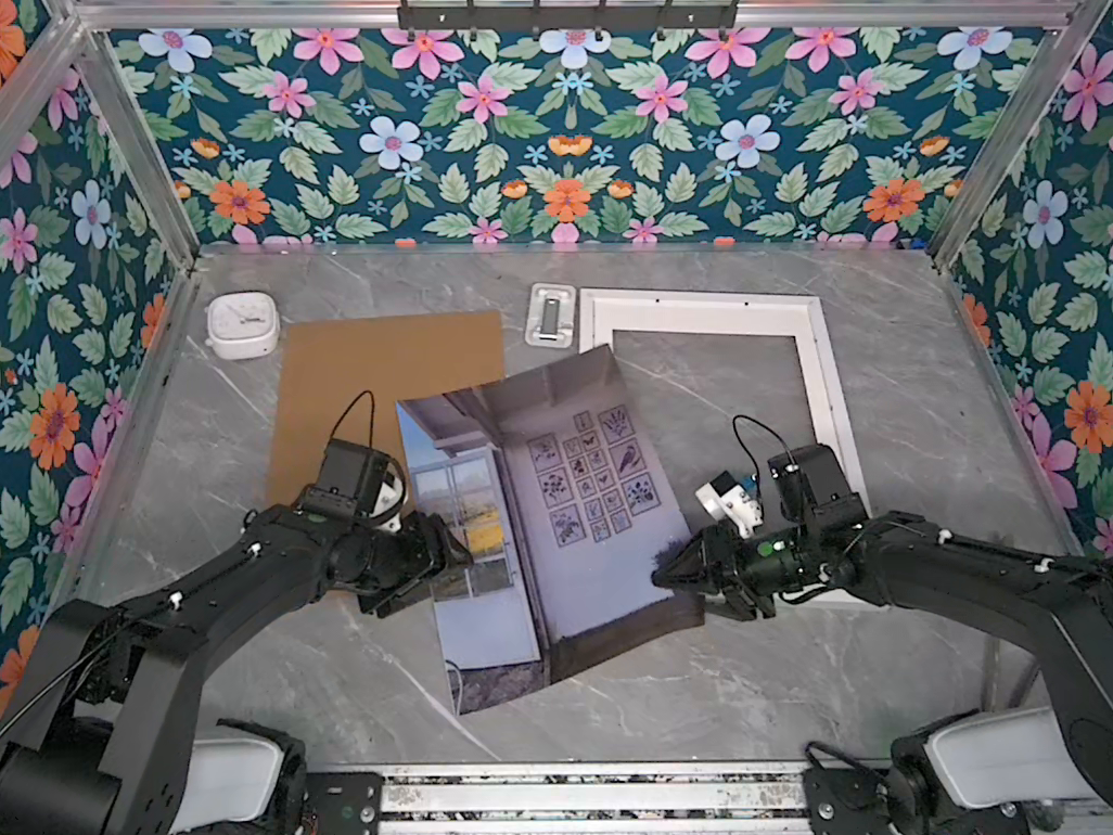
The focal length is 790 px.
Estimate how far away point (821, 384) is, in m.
1.046
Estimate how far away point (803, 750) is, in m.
0.786
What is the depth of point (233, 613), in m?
0.526
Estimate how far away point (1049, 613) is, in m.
0.464
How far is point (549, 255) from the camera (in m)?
1.219
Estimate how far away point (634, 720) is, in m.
0.810
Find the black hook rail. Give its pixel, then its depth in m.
(469, 15), 0.929 m
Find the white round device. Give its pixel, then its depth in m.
(242, 326), 1.087 m
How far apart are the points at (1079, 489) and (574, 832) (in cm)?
73.0
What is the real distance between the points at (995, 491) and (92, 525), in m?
1.115
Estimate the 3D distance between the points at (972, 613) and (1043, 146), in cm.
73.7
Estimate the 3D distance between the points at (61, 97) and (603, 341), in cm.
74.0
